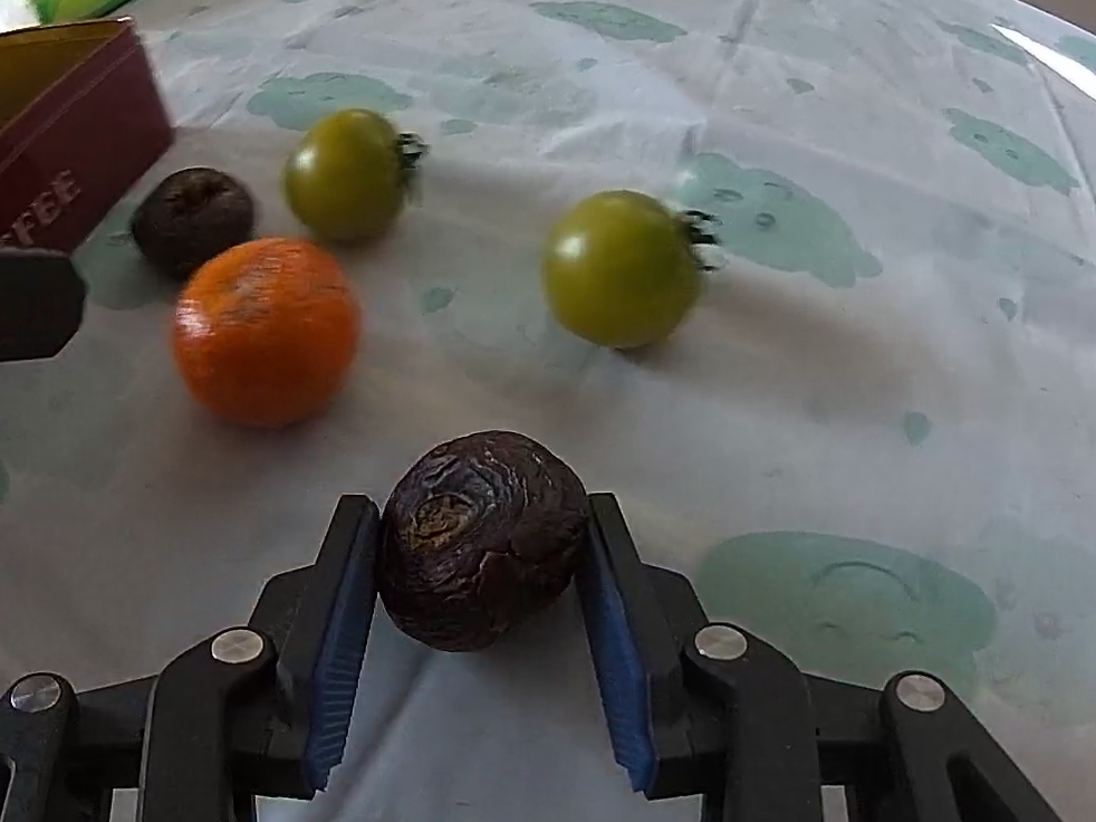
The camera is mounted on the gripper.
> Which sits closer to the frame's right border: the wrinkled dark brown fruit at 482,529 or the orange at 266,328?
the wrinkled dark brown fruit
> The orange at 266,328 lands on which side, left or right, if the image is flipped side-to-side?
right
